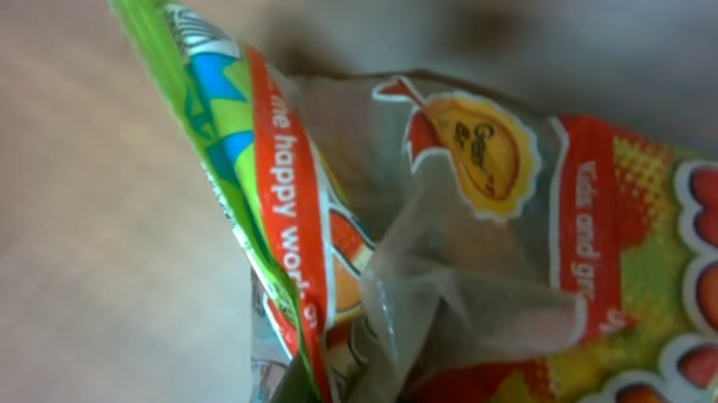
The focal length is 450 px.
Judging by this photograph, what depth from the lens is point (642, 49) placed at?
87 mm

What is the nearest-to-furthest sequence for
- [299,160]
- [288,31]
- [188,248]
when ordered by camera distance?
[299,160]
[288,31]
[188,248]

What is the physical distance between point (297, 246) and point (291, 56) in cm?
4.9

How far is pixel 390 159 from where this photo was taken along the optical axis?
0.091 m

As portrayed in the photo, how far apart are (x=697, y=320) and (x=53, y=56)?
0.154 meters

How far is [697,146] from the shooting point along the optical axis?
0.293ft

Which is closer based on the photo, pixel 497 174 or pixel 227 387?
pixel 497 174

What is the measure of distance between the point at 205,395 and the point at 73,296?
0.052 m

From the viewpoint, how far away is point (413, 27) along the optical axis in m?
0.094

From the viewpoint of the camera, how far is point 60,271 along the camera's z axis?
0.441 ft

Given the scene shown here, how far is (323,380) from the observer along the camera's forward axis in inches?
2.73

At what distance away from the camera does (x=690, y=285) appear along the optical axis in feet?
0.264

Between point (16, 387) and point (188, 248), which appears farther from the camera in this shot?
point (16, 387)

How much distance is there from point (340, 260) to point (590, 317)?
0.152 feet

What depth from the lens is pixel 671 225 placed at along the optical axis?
3.29 inches

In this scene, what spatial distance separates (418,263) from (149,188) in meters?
0.078

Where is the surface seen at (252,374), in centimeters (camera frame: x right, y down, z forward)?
(-3.0, 4.9, 12.5)

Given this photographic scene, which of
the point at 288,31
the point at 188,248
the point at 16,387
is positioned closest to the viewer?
the point at 288,31

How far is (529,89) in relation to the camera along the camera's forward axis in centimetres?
9.3

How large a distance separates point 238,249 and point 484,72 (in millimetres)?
74

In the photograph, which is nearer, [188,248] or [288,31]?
[288,31]

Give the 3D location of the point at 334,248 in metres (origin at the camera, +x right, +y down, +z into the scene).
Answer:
(-0.004, 0.008, 0.075)

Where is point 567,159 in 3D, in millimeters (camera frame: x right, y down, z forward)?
(40, -8, 89)
